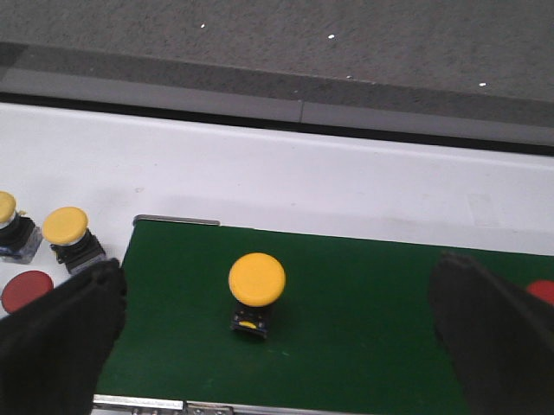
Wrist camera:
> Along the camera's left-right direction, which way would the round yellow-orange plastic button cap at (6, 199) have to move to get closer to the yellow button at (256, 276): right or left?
right
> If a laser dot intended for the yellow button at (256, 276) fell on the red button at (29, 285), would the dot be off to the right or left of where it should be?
left
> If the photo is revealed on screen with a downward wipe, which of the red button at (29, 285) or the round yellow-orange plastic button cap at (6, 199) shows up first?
the round yellow-orange plastic button cap
